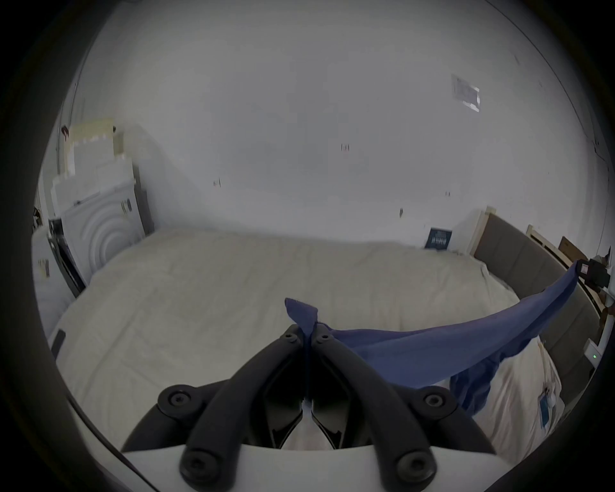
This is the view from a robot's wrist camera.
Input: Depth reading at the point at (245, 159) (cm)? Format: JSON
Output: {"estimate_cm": 79}
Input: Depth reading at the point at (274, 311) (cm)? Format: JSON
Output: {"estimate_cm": 48}
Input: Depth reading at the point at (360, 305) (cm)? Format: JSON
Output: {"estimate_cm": 52}
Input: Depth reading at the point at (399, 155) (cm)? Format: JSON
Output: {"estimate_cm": 72}
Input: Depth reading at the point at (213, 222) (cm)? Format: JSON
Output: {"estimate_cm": 96}
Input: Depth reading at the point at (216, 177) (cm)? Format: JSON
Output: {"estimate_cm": 84}
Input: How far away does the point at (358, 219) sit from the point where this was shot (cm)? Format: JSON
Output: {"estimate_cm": 90}
